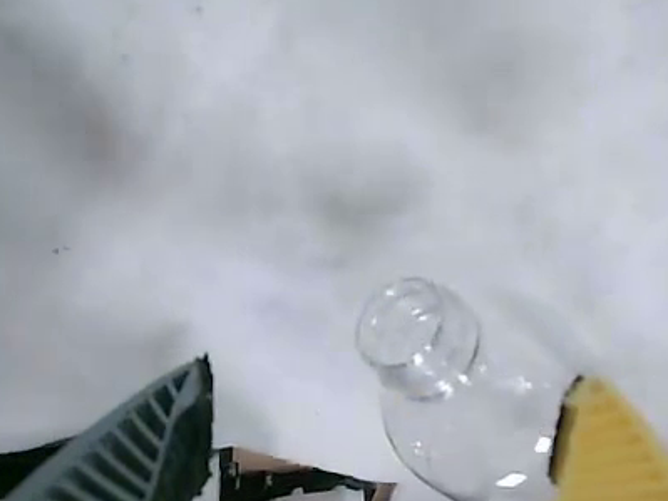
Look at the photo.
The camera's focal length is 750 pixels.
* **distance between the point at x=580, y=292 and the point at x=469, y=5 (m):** 0.077
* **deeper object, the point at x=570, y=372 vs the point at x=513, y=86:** point at x=570, y=372
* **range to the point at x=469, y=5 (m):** 0.110
